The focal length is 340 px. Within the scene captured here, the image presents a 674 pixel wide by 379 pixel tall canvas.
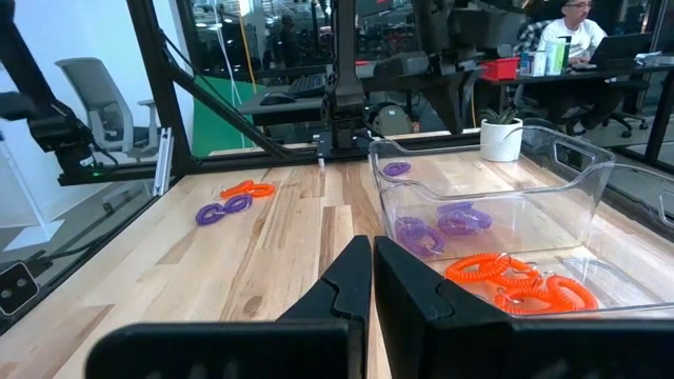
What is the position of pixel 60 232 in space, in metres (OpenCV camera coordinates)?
(-1.947, 0.283, 2.350)

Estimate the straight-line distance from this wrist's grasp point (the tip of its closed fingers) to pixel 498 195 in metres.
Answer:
0.287

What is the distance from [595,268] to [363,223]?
0.274m

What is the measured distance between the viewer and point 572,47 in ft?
7.739

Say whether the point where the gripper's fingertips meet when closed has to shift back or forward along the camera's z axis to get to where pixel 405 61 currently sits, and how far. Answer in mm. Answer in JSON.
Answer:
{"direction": "forward", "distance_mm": 238}

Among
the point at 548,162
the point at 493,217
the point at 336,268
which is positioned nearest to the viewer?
the point at 336,268

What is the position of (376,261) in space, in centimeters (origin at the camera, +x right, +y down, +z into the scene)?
(1.0, 1.9, 9.3)

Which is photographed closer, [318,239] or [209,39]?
[318,239]

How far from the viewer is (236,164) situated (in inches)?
29.78

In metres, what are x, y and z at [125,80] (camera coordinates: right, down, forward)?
(-1.946, -1.002, 3.066)

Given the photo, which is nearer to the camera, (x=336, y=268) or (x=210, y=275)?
(x=336, y=268)

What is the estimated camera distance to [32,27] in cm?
234.0

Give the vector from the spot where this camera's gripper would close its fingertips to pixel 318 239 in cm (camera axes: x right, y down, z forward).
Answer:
(-4.1, 4.6, 35.2)

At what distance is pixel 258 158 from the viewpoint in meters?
0.767

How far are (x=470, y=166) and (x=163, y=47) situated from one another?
639 millimetres

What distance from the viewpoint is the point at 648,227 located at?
1.389ft

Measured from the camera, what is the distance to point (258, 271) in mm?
406

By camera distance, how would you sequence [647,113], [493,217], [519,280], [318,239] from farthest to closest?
[647,113] > [318,239] > [493,217] > [519,280]

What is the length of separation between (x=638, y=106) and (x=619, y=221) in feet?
11.558

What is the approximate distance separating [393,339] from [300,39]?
3675 millimetres

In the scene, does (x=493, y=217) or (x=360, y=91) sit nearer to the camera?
(x=493, y=217)

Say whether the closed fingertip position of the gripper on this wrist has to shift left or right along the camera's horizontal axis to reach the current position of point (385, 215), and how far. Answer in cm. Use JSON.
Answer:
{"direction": "right", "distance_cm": 3.9}

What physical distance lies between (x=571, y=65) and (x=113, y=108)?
11.028ft

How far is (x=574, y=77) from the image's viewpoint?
89.49 inches

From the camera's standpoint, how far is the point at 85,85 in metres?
2.513

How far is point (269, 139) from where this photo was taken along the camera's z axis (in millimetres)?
757

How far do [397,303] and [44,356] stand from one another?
1.268 ft
